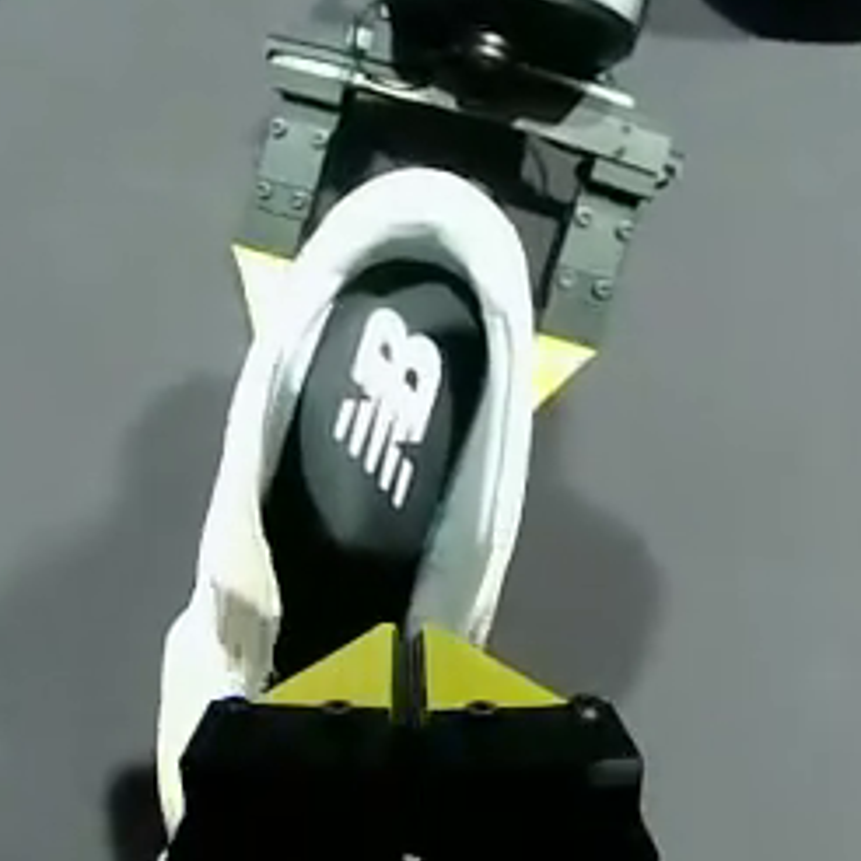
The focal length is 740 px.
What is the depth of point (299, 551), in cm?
24.0
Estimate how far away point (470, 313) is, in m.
0.246
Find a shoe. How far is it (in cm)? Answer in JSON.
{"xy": [365, 505], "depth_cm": 24.0}
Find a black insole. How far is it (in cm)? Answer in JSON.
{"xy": [393, 383], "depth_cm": 24.4}
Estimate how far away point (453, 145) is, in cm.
29.4
